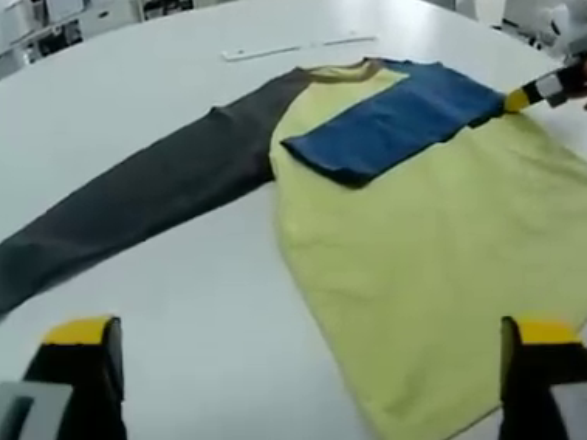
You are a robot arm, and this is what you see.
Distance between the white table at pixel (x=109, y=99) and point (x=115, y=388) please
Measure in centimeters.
48.7
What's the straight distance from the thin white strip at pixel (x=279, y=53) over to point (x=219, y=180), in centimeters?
33.2
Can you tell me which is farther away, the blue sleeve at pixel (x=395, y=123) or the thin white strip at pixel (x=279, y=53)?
thin white strip
